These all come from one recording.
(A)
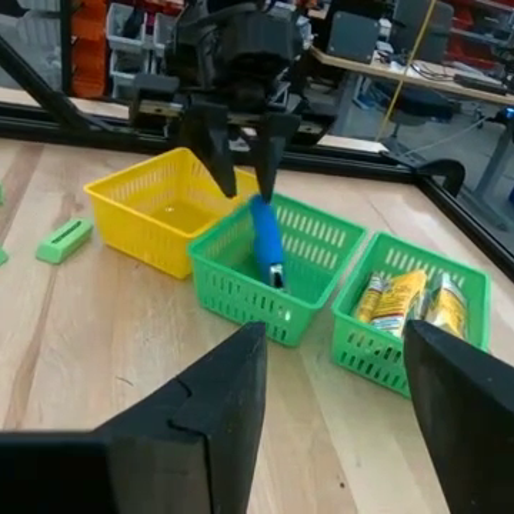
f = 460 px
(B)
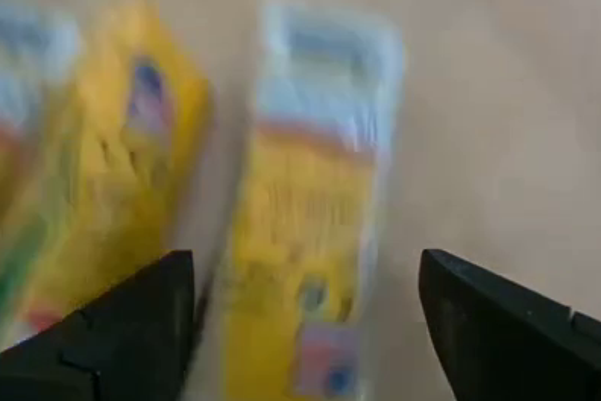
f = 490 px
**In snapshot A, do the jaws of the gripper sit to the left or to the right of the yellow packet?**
left

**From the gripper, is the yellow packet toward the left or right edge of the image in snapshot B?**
left

